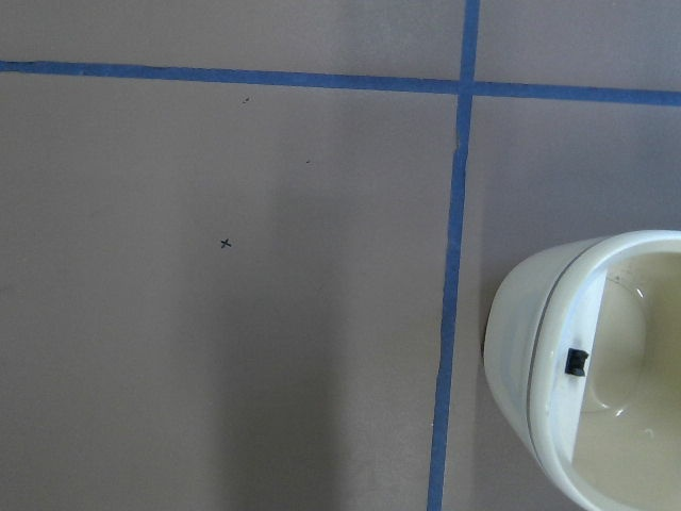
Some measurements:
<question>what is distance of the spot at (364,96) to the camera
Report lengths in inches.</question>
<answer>14.2 inches</answer>
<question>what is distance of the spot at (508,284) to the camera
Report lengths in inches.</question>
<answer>12.9 inches</answer>
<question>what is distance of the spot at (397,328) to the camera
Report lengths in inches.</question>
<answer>14.1 inches</answer>
